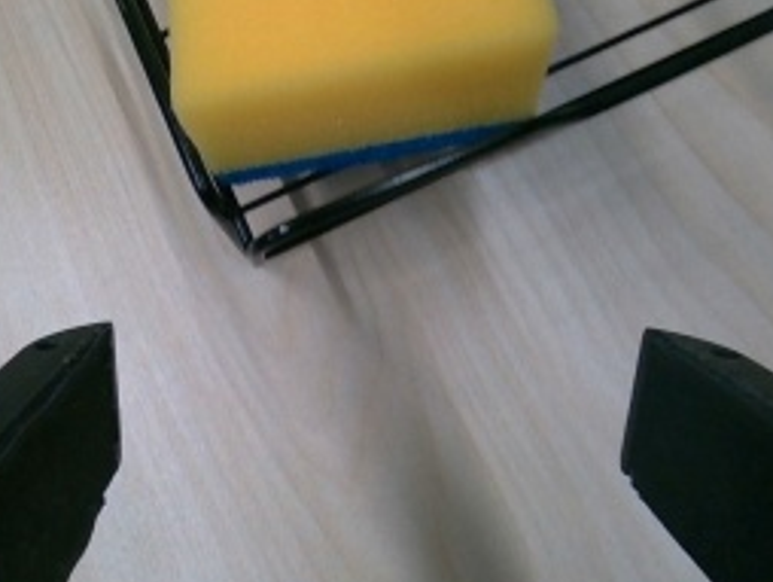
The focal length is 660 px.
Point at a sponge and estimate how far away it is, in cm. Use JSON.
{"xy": [363, 53], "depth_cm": 11.9}
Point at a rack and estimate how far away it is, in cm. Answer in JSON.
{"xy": [278, 211], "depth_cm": 18.8}
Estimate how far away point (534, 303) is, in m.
0.171
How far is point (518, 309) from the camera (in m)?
0.171
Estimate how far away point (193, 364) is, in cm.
18.0
